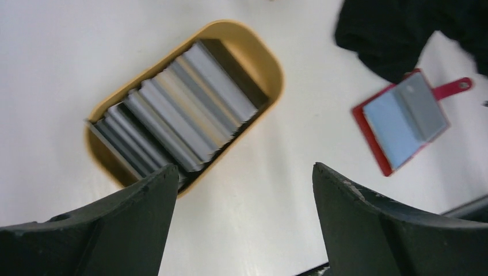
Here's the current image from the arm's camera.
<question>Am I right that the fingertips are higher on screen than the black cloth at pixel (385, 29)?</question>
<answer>no</answer>
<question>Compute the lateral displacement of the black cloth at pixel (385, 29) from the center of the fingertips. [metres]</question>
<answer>0.193 to the right</answer>
